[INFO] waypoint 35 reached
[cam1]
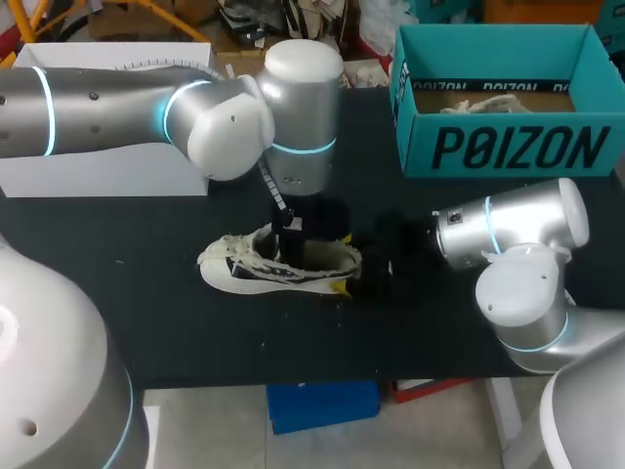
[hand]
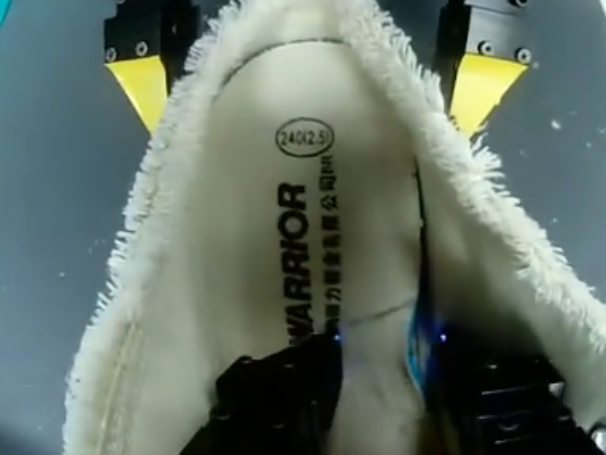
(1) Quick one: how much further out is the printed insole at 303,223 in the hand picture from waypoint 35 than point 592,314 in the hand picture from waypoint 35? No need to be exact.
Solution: 5 cm
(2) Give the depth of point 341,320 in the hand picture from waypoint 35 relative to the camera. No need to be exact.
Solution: 10 cm
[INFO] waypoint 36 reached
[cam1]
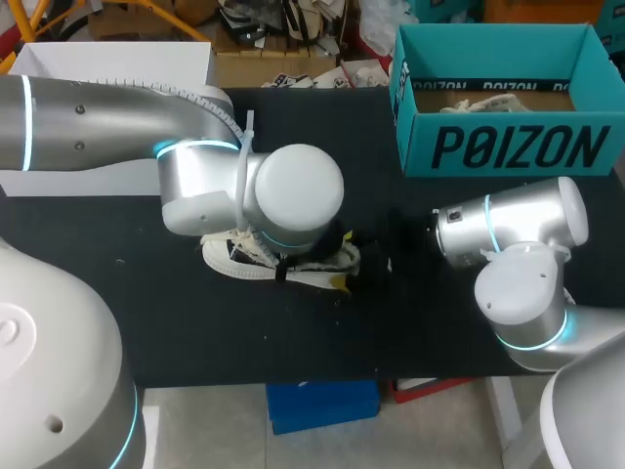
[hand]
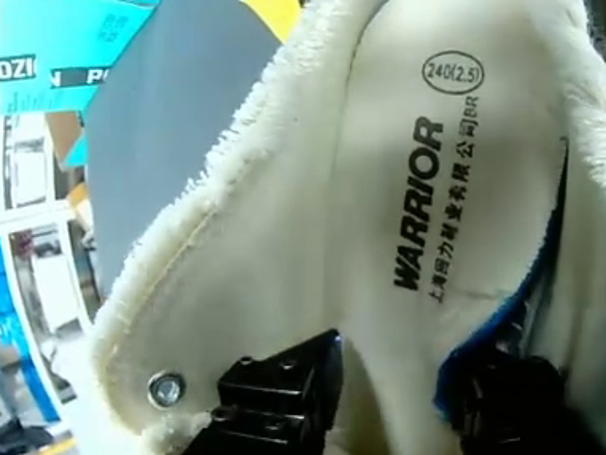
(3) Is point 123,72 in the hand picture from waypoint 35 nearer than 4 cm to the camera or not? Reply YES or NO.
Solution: NO
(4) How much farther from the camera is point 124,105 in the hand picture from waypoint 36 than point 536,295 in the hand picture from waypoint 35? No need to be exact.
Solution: 22 cm
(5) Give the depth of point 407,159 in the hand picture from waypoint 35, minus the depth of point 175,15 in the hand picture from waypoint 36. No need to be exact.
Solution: -11 cm
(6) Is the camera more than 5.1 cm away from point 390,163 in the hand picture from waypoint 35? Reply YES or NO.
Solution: YES
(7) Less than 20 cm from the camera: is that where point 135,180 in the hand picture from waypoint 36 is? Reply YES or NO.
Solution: NO
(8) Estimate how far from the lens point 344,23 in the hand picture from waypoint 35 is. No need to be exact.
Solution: 8 cm
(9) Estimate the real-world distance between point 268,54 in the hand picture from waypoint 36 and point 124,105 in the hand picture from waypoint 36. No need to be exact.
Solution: 21 cm
